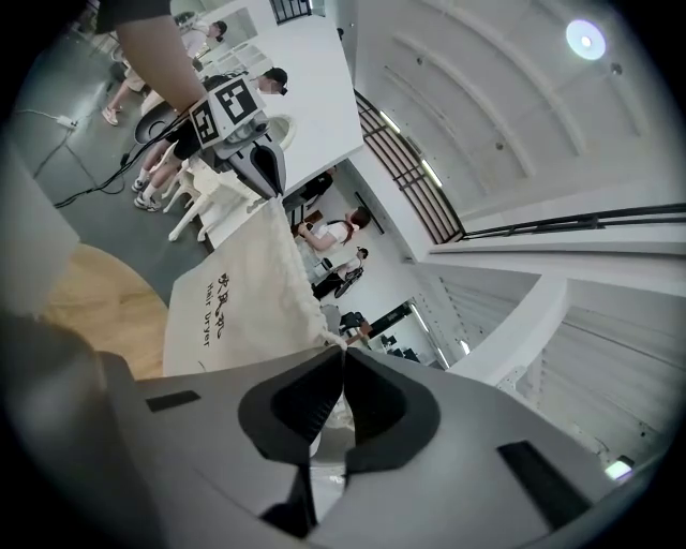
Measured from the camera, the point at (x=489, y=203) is 3.295 meters away.
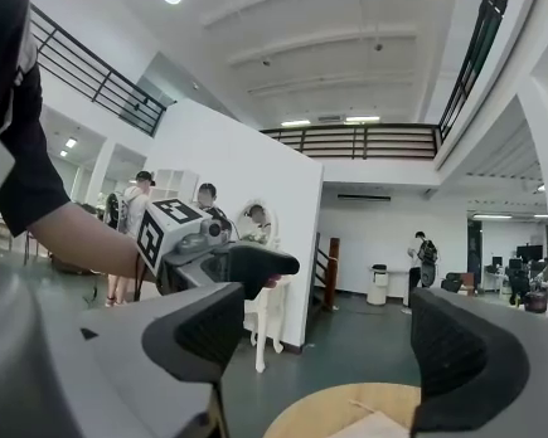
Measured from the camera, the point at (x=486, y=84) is 0.712 meters away.
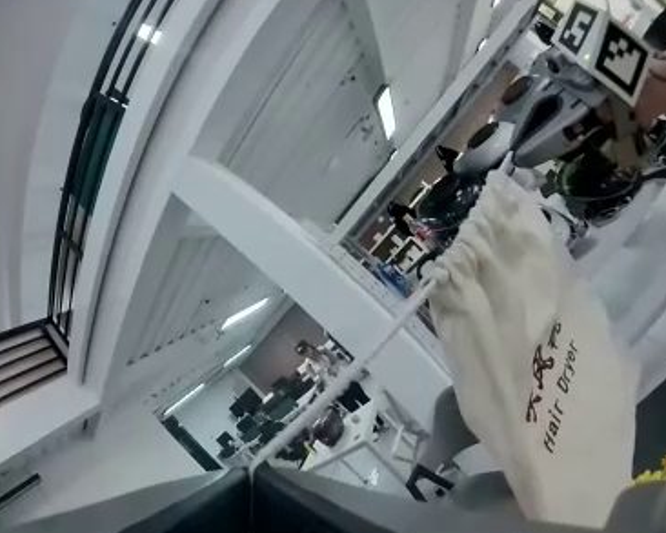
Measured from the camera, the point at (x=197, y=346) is 3.527 meters away.
